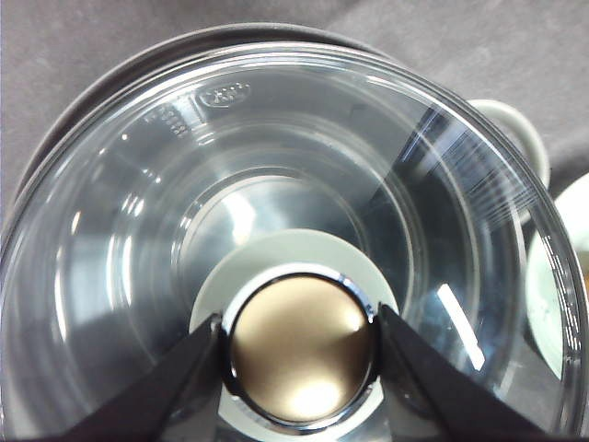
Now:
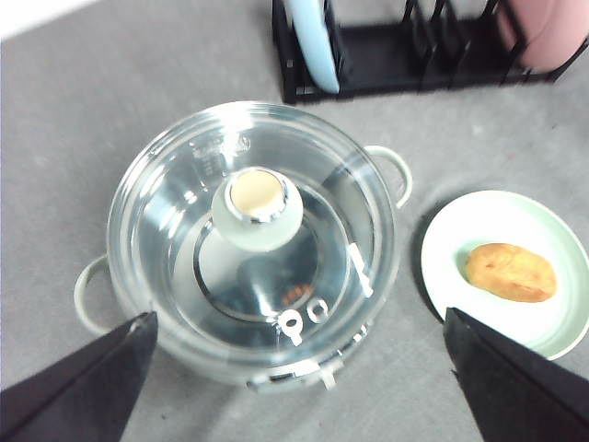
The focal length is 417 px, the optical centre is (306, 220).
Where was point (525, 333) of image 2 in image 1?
out of view
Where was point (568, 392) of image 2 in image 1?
on the gripper
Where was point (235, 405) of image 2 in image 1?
out of view
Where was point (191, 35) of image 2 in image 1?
out of view
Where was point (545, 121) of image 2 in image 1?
out of view
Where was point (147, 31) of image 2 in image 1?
out of view
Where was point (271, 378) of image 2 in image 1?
out of view
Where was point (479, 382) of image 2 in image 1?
on the gripper
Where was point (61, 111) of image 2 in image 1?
out of view
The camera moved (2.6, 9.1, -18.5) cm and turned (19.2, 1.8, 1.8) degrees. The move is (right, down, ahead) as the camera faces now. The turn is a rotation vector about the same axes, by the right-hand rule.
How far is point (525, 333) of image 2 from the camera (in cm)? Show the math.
In image 1: out of view, so can't triangulate
Depth ≈ 47.8 cm
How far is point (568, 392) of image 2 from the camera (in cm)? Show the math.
In image 1: it moves with the camera, so can't triangulate
Depth ≈ 8.1 cm
